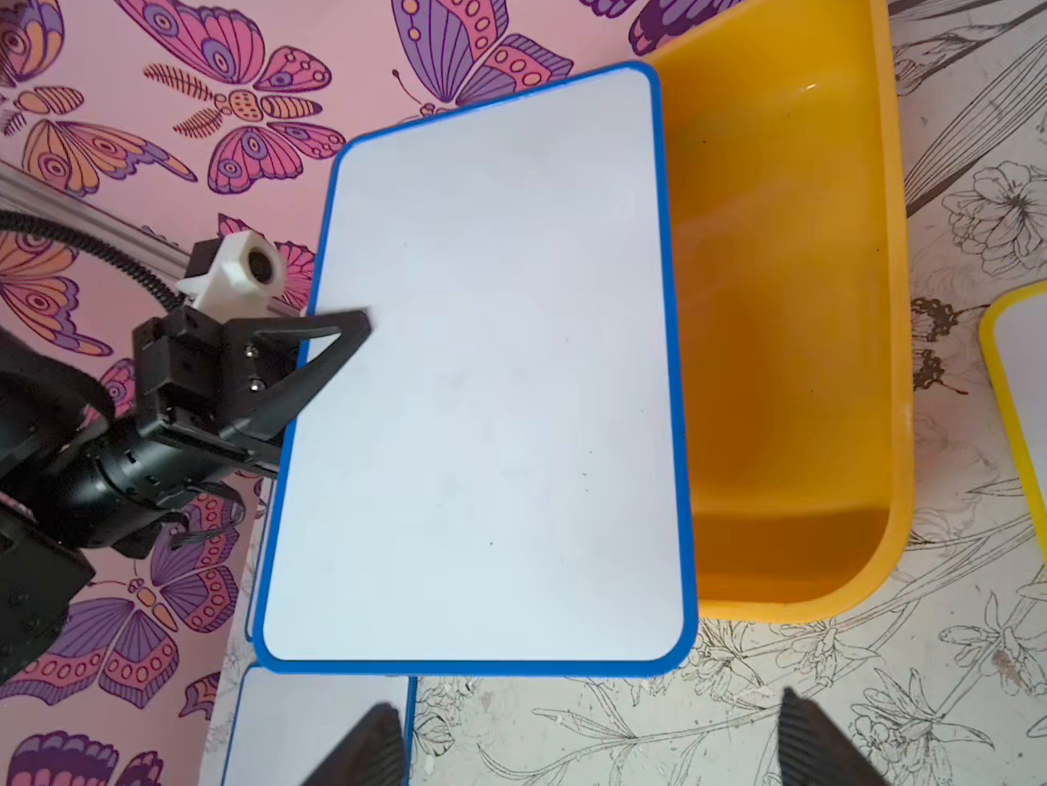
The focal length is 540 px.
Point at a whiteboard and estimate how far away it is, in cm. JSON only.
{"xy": [482, 543], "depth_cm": 24.1}
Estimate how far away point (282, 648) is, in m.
0.25
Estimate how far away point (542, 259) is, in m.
0.27
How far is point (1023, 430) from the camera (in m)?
0.25
